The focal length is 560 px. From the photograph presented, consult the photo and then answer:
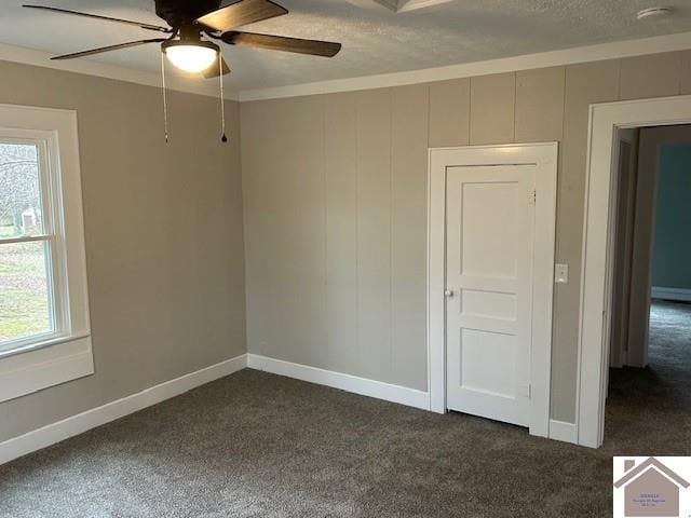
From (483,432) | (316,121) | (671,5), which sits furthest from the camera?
(316,121)

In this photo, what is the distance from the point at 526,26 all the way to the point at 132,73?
2641mm

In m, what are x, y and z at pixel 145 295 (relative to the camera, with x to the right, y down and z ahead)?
(-1.49, 0.27, 4.14)

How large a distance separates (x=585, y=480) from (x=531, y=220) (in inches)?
61.1

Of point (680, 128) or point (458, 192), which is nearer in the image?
point (458, 192)

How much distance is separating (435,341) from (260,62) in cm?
227

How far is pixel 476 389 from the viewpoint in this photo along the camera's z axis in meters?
3.95

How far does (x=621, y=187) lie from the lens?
489 centimetres

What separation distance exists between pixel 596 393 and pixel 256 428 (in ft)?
7.28

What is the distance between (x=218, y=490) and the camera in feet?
10.0

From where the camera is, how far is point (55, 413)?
363cm

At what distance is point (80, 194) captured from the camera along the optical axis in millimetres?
3666

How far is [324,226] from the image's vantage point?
177 inches

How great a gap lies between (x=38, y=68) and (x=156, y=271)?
1.56 m

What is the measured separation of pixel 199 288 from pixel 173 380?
753mm

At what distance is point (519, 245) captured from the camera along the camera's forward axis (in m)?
3.64

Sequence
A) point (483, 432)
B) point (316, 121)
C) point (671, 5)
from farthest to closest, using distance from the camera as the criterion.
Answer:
point (316, 121) → point (483, 432) → point (671, 5)

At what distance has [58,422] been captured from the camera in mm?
3646

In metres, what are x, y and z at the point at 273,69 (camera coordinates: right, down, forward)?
(-0.49, -1.31, 3.85)

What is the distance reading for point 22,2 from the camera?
245 cm

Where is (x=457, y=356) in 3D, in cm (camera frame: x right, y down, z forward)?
(80, 70, 400)

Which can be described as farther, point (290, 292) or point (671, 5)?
point (290, 292)

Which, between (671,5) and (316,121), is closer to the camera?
(671,5)
